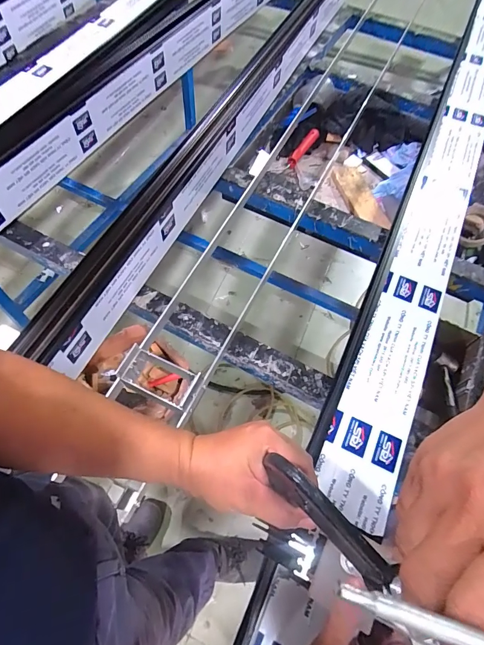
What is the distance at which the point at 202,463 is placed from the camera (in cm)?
34.9

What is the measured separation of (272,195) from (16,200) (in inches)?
18.86

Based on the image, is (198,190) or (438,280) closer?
(438,280)

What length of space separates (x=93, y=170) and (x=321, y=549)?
6.741 ft

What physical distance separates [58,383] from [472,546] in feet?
1.036

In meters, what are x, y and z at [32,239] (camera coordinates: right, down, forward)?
(-0.377, -0.149, 0.665)

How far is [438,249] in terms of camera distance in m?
0.637

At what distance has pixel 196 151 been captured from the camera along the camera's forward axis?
67.4 cm

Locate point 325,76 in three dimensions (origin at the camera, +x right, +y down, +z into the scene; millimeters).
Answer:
(216, -633, 961)

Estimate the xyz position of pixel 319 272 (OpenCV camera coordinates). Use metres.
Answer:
(0.360, -0.234, 1.750)

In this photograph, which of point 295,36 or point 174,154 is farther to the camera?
point 295,36

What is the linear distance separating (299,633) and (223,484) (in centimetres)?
19.2

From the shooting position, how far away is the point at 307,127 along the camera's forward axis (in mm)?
962

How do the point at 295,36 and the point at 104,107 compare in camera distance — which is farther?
the point at 295,36

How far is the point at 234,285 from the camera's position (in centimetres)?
161.8

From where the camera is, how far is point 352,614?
34.7 centimetres

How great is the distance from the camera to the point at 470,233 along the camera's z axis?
83.5 cm

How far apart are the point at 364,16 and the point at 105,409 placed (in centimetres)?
137.1

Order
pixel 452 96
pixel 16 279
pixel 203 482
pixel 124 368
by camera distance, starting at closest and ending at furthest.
1. pixel 203 482
2. pixel 124 368
3. pixel 452 96
4. pixel 16 279

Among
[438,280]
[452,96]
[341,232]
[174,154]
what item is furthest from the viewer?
[452,96]

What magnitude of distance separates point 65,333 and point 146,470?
0.777ft

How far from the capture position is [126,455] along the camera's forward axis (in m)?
0.343

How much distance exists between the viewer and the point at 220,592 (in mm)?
1119
